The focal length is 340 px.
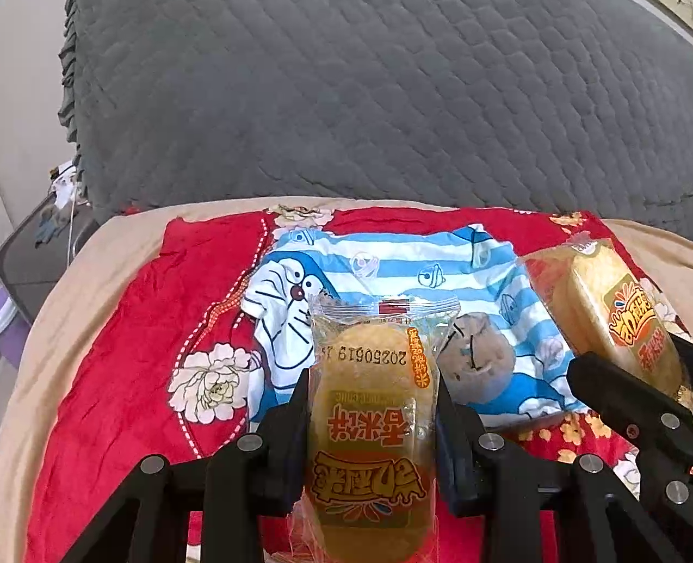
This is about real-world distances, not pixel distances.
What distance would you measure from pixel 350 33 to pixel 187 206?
42.6cm

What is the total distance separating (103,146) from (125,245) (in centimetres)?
25.0

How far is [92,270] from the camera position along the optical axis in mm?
443

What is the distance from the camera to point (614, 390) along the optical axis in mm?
81

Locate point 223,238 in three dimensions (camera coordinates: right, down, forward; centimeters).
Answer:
(-18.8, -6.5, 48.5)

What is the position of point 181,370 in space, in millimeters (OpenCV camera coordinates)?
(-171, 89, 308)

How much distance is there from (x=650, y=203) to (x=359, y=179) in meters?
0.764

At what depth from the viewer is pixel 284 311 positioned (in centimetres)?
35.5

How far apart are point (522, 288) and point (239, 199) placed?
1.620 ft

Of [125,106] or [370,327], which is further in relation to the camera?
[125,106]

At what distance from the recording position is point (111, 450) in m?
0.245

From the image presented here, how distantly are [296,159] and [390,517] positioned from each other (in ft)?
1.910

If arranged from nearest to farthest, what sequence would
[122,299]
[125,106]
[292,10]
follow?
1. [122,299]
2. [292,10]
3. [125,106]

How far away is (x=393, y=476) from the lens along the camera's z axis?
0.268 ft

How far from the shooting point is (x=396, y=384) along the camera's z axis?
9.3 centimetres

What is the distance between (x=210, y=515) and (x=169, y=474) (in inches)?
0.86

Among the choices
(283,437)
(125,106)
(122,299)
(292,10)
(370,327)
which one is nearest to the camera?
(283,437)

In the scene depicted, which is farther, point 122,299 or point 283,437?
point 122,299

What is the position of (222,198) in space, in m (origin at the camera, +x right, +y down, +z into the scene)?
(-0.241, -0.160, 0.608)

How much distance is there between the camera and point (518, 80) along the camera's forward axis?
0.481 meters

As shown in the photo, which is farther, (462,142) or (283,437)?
(462,142)

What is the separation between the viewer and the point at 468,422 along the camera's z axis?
8.4 cm

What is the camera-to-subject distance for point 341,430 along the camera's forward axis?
0.289 ft
